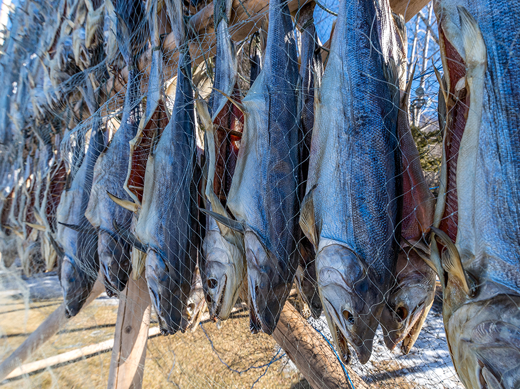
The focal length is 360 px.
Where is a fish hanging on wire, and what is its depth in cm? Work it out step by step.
Position in the image: (308, 120)
Edges: (308, 314), (310, 1)
Span in pixels = sqrt((310 - 308)^2 + (314 - 1)^2) = 313 px
Physical span: about 56.7 cm
Depth = focal length * physical span / span in pixels = 360 * 56.7 / 313 = 65.2 cm
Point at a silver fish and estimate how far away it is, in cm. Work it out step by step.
Position in the image: (408, 260)
Edges: (406, 352), (410, 81)
Span in pixels = sqrt((410 - 406)^2 + (352 - 81)^2) = 271 px
Physical span: about 39.4 cm
Depth = focal length * physical span / span in pixels = 360 * 39.4 / 271 = 52.3 cm
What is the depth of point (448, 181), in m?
0.453
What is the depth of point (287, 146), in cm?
62.2
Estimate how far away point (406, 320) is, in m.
0.519
